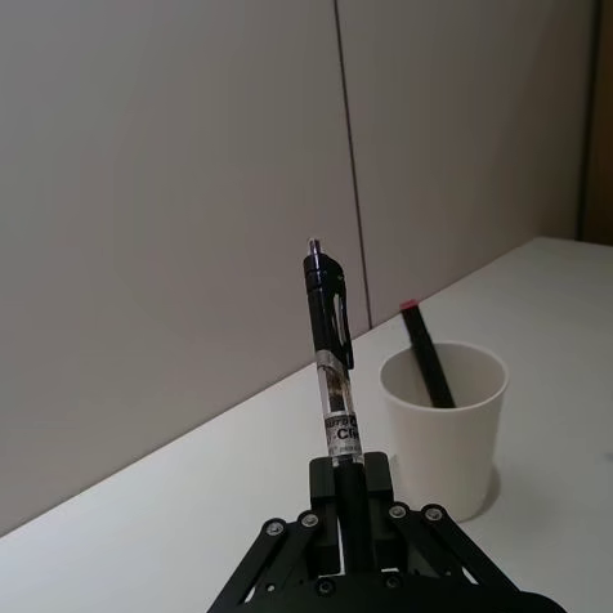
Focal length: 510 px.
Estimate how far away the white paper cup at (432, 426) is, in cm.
34.8
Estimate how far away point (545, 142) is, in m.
0.828
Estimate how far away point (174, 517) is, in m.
0.402
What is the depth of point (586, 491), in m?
0.380
